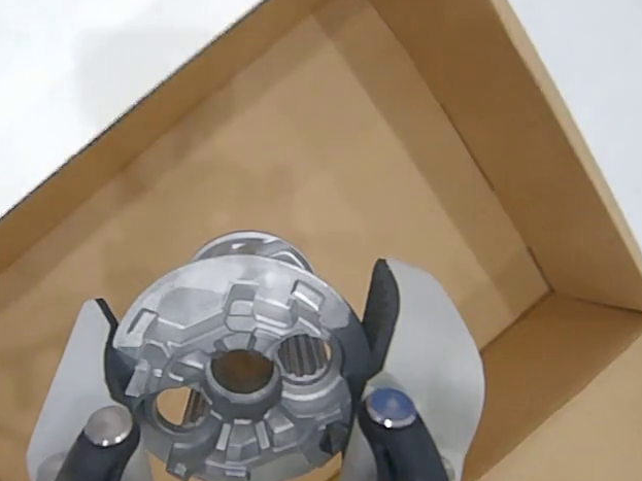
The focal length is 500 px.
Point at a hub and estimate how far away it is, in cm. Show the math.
Position in the image: (237, 378)
Edges: (171, 273), (313, 466)
Size in the image = sqrt((313 - 171)**2 + (466 - 273)**2) = 240 px
Real size ~ 5.6 cm
Depth = focal length * real size / size in the image = 500 * 5.6 / 240 = 11.7 cm
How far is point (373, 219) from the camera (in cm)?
26.0
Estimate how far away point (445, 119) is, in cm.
25.1
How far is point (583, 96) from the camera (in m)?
0.38
